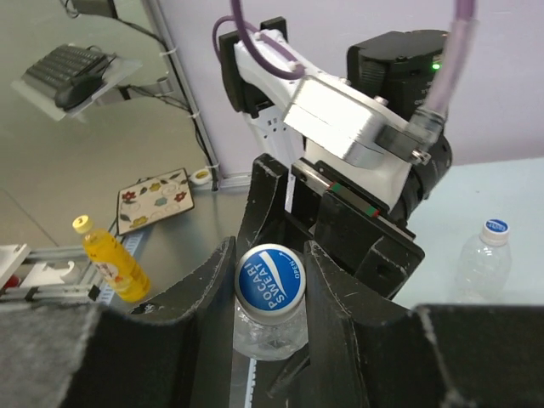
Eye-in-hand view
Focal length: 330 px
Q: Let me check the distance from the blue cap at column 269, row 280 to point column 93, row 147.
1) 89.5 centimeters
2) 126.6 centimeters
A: 2)
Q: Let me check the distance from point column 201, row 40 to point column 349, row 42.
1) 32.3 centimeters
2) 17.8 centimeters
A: 1)
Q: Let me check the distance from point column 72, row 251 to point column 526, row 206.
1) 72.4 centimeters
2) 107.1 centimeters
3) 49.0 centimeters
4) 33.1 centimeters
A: 2)
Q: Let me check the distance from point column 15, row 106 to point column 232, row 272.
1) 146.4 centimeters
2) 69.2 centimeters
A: 1)
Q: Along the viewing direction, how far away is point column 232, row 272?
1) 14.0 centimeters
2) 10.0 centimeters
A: 2)
